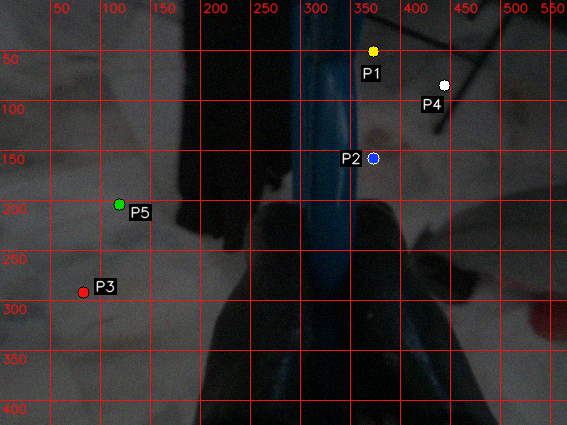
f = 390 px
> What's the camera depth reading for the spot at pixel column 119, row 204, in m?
Roughly 0.818 m from the viewpoint.
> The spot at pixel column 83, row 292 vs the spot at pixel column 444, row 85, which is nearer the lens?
I'd say the spot at pixel column 83, row 292.
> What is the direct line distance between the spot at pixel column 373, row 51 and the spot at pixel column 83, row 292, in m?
Roughly 0.888 m in a straight line.
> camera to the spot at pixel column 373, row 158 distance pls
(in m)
Depth: 0.907 m.
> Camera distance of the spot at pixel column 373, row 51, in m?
0.999 m.
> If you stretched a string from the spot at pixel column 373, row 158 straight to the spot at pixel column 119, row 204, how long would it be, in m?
The distance is about 0.578 m.
